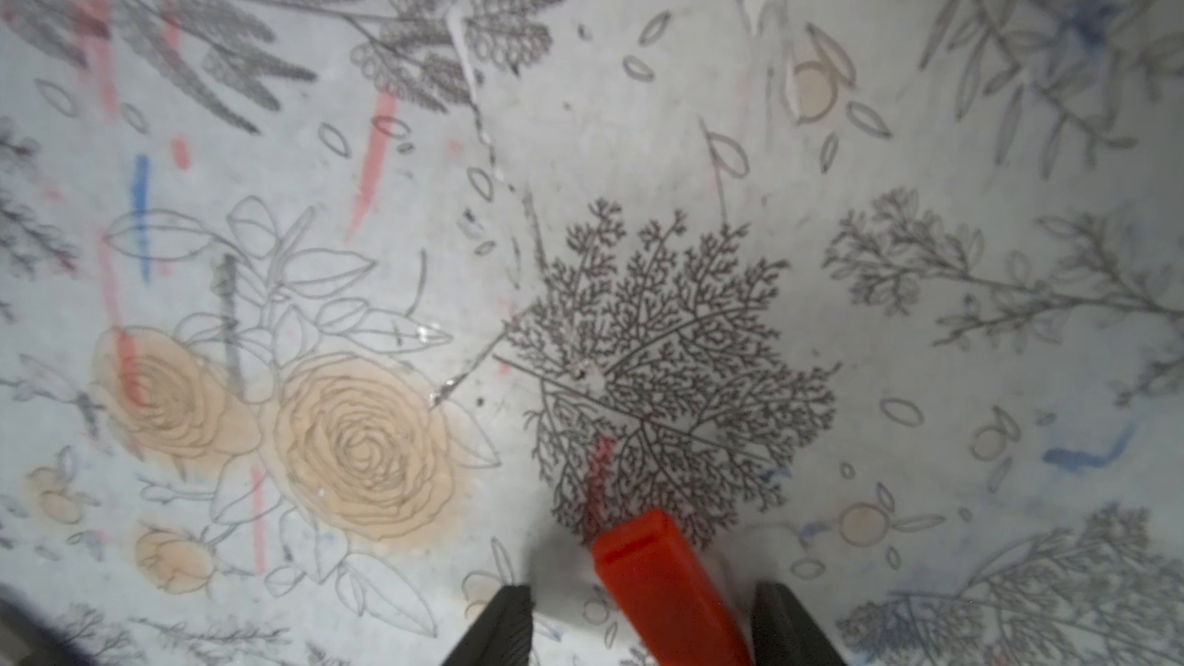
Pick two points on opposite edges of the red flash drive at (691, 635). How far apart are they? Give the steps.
Real size ≈ 1.7 cm
Endpoints: (656, 658), (729, 611)
Size in the image = sqrt((729 - 656)^2 + (658 - 611)^2) = 87 px
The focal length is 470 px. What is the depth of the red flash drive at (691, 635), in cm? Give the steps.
Distance = focal length * real size / size in the image = 470 * 1.7 / 87 = 9.2 cm
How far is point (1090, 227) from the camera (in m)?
0.072
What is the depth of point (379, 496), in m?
0.096
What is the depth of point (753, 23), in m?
0.068
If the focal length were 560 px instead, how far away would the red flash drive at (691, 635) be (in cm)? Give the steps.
Distance = focal length * real size / size in the image = 560 * 1.7 / 87 = 10.9 cm
